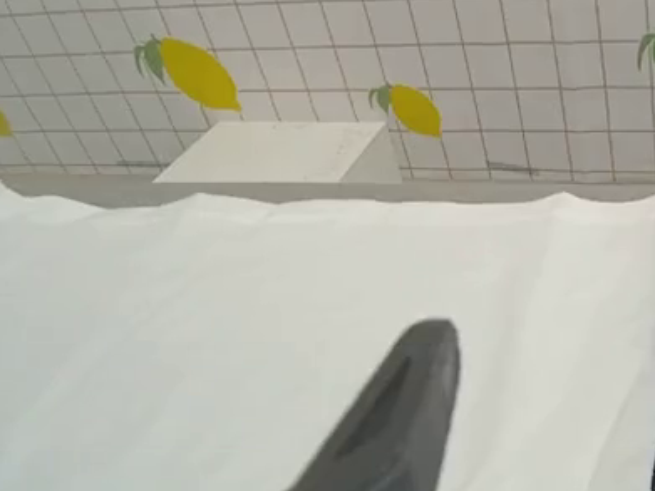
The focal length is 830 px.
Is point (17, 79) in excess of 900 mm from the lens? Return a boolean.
true

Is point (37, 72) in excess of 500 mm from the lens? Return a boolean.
true

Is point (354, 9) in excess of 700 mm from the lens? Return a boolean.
true

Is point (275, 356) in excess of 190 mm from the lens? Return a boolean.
true

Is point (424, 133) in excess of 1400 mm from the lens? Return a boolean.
false

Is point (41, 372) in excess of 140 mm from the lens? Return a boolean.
true

